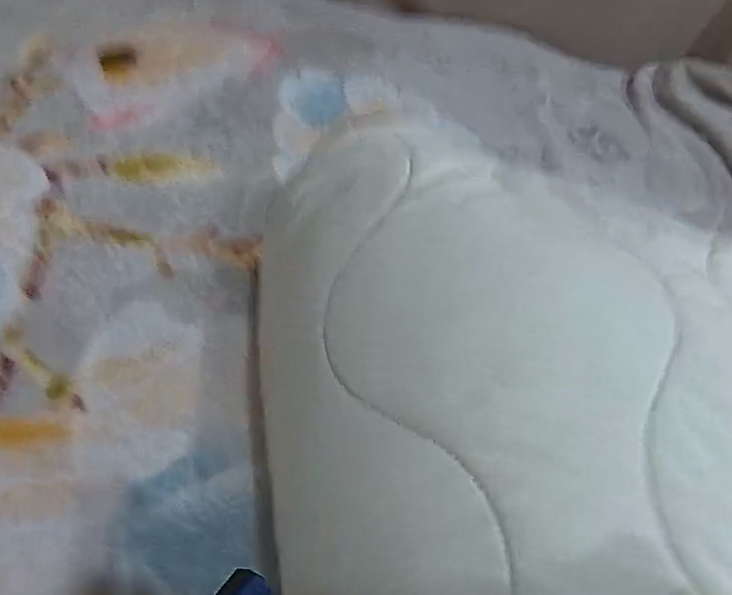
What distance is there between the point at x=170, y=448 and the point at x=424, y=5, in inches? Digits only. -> 20.8
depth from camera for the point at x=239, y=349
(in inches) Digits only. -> 11.0
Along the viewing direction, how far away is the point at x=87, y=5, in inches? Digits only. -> 18.5
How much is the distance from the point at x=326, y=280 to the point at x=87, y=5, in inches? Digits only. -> 18.4
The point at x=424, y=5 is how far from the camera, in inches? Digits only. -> 22.9
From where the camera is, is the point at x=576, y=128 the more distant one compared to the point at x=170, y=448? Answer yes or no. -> Yes
